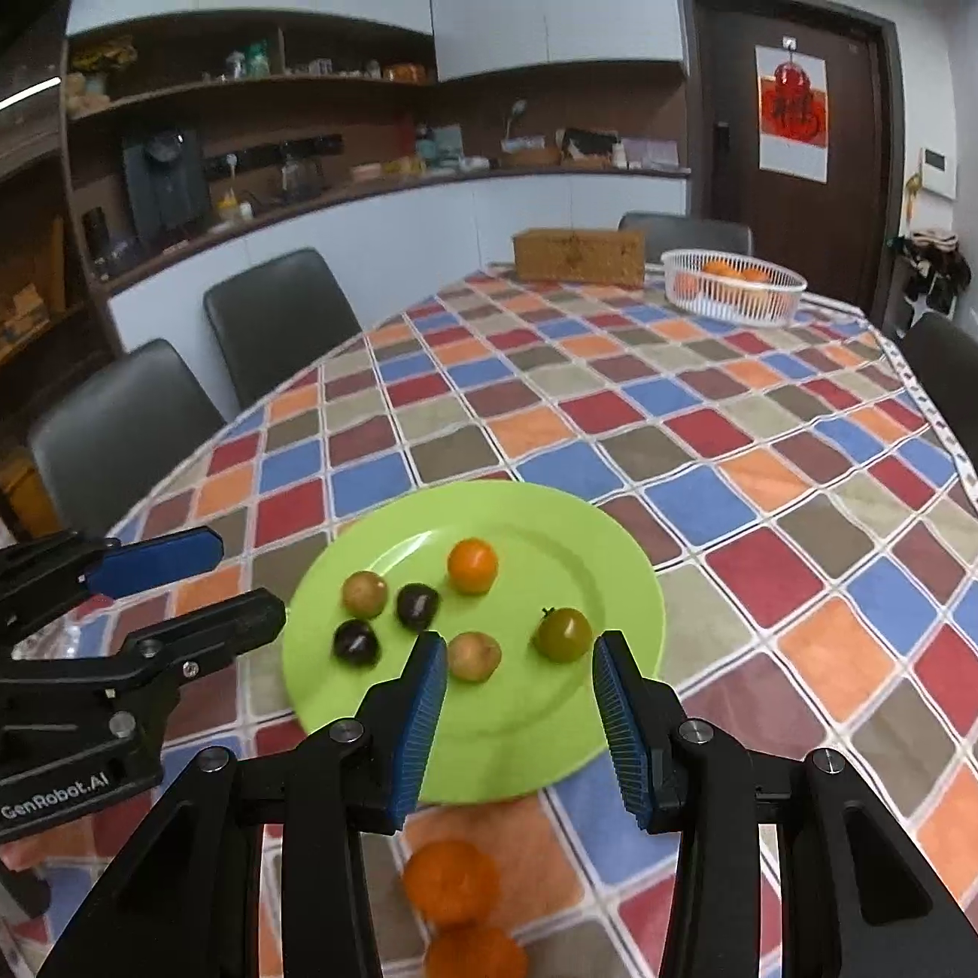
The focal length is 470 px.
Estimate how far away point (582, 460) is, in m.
0.38
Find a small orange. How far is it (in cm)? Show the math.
Position in the image: (473, 562)
Opposite edges: (472, 538), (472, 594)
Size in pixels = 594 - 538 = 56 px
Real size ≈ 3.3 cm
Distance = focal length · real size / size in pixels = 470 · 3.3 / 56 = 27.7 cm
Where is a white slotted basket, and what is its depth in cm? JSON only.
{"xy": [720, 296], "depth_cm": 63.9}
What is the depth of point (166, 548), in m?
0.14
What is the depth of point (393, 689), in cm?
9.3
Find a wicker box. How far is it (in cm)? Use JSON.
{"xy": [544, 253], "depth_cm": 79.4}
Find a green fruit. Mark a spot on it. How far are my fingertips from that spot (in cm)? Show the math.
Where the fingertips would meet: pixel (524, 646), depth ≈ 12.9 cm
Green fruit: pixel (565, 633), depth ≈ 23.1 cm
Forward = object depth - fingertip depth = 23.1 - 12.9 = 10.2 cm
Right of the fingertips ≈ 2.2 cm
Down from the fingertips ≈ 2.2 cm
Distance = √(forward² + right² + down²) = √(10.2² + 2.2² + 2.2²) = 10.7 cm
